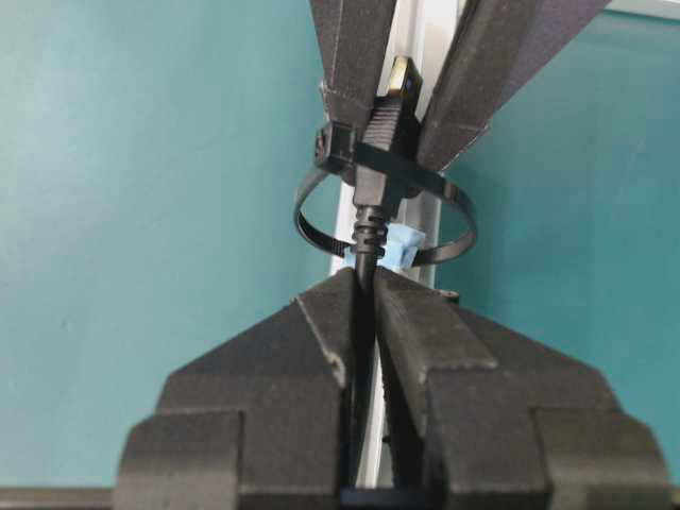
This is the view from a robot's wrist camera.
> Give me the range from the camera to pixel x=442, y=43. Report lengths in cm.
22 centimetres
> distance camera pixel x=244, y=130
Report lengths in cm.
23 centimetres
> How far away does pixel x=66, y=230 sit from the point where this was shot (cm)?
22 centimetres
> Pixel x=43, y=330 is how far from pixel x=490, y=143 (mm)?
154 millimetres
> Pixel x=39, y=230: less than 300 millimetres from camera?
yes
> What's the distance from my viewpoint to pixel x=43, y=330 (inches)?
8 inches
